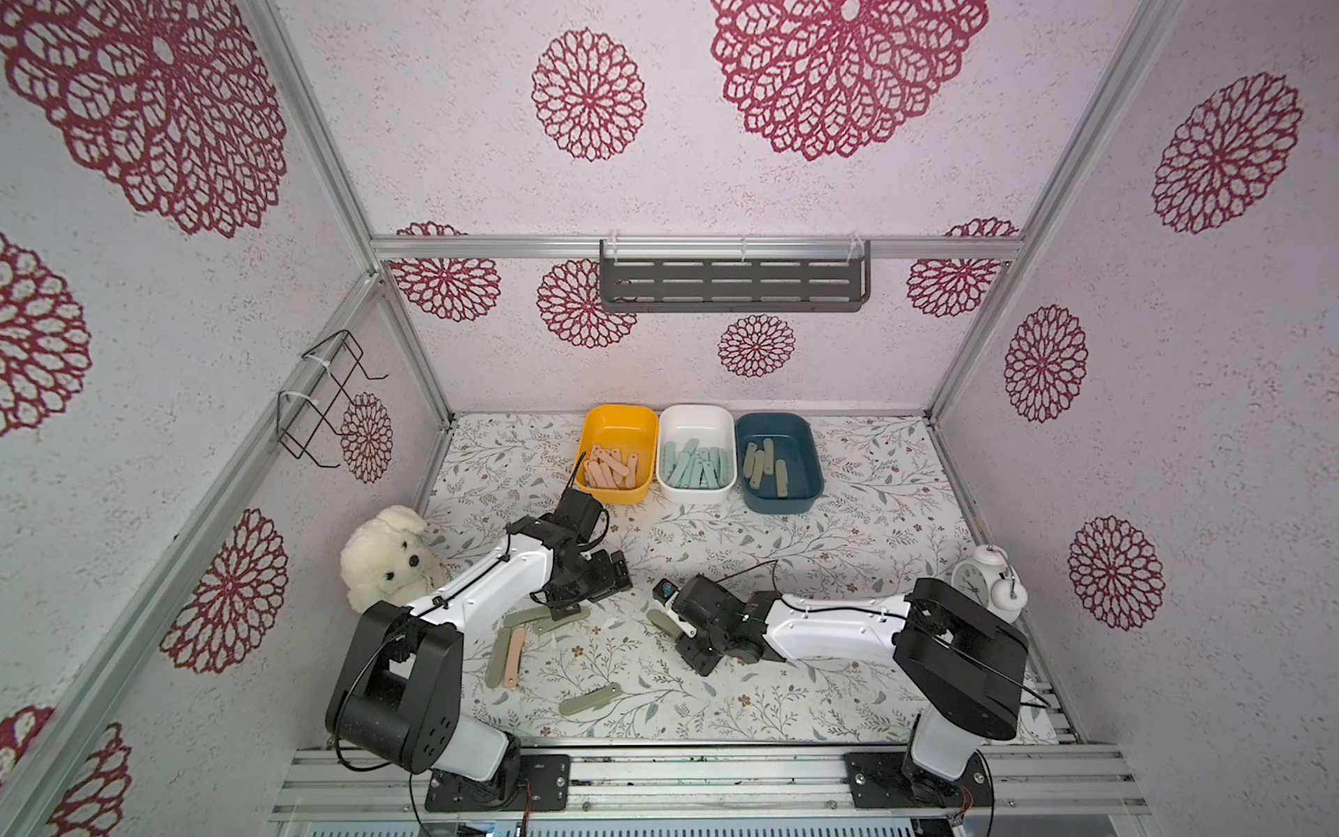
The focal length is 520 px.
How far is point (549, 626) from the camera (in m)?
0.909
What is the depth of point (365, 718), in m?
0.441
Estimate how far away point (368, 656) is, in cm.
42.3
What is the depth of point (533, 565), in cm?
59.2
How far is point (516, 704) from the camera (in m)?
0.830
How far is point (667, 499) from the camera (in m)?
1.074
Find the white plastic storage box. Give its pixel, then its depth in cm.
(713, 426), 117.0 cm
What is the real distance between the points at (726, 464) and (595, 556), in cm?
42.6
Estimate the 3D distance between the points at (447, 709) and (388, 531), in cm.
42.5
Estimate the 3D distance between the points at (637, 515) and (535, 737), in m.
0.436
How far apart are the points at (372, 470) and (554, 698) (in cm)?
55.0
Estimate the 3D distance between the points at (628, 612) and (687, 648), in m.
0.176
